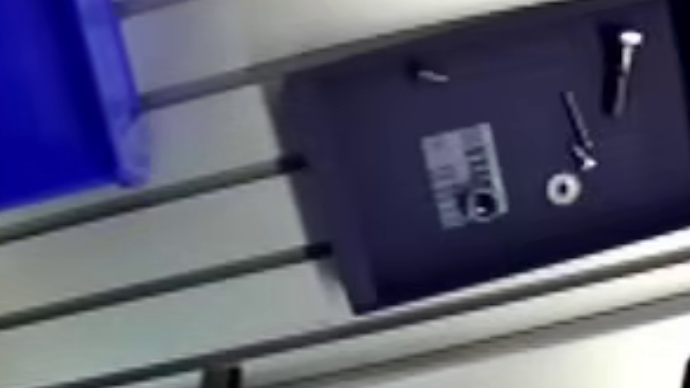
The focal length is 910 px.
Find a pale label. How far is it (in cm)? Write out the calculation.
Pixel: (458, 161)
Opposite edges: (455, 131), (475, 223)
Apparent size = √((475 - 455)² + (223 - 131)²) = 94 px
True size ≈ 4.8 cm
Depth = focal length × true size / apparent size = 910 × 4.8 / 94 = 46.5 cm
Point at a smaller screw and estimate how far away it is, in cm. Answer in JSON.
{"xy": [578, 123], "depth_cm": 44.5}
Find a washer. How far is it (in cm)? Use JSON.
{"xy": [561, 189], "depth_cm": 46.2}
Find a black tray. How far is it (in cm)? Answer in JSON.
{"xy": [359, 182], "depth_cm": 46.0}
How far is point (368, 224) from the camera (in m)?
0.47
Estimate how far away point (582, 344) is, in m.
0.50
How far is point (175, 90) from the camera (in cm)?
45.5
